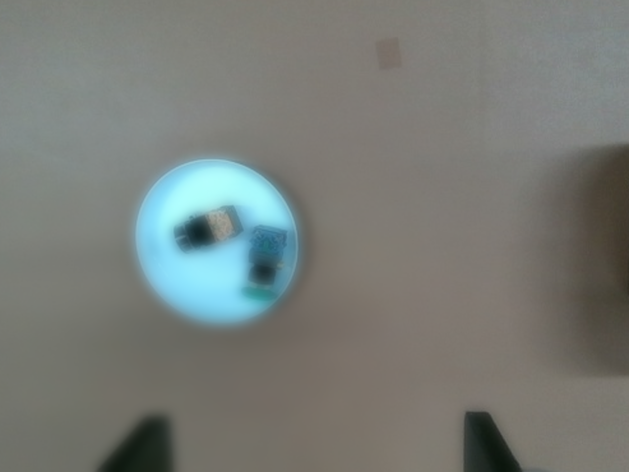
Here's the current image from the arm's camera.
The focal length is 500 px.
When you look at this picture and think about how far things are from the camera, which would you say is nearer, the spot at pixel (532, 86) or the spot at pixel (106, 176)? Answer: the spot at pixel (532, 86)
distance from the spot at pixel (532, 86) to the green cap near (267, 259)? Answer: 0.331 m
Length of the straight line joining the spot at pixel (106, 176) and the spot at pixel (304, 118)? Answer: 0.240 m
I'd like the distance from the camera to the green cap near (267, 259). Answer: 0.538 m
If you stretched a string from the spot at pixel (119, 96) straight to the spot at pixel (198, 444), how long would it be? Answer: 0.425 m
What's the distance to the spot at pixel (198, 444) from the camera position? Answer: 0.623 m
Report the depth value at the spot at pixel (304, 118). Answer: 0.537 m
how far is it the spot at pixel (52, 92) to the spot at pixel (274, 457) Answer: 0.500 m
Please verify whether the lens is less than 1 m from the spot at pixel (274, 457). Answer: yes
